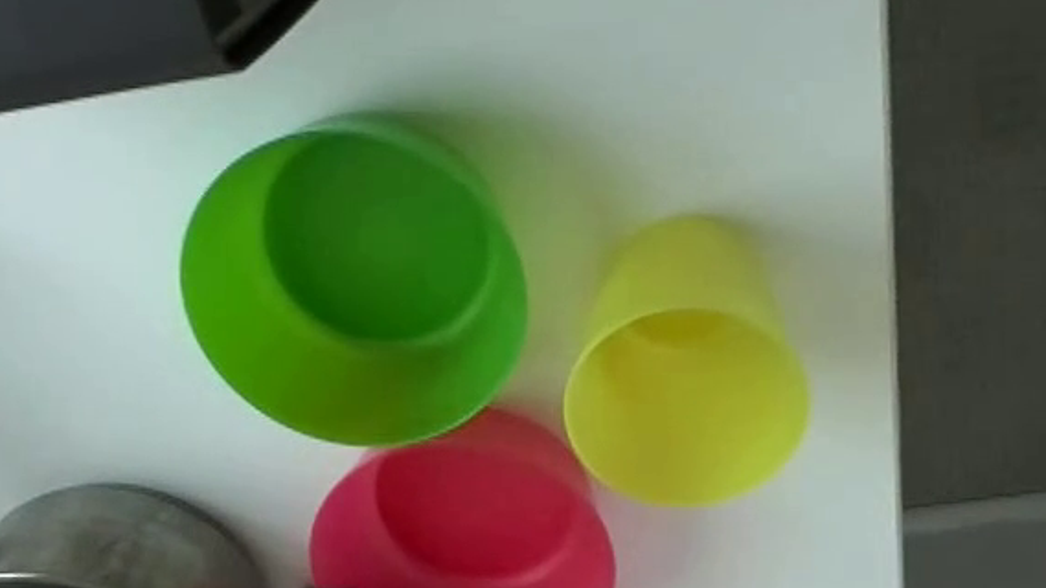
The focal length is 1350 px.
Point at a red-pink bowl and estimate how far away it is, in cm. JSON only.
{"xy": [466, 548], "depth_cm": 56.2}
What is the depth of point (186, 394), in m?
0.539
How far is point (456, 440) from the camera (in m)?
0.519
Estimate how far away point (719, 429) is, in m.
0.465
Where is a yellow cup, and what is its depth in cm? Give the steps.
Location: (686, 407)
Edge pixels: (624, 245), (724, 500)
Apparent size = √((724 - 624)² + (500 - 245)²) = 274 px
Physical size ≈ 9.6 cm
Distance from the camera = focal length × physical size / apparent size = 1350 × 9.6 / 274 = 47.3 cm
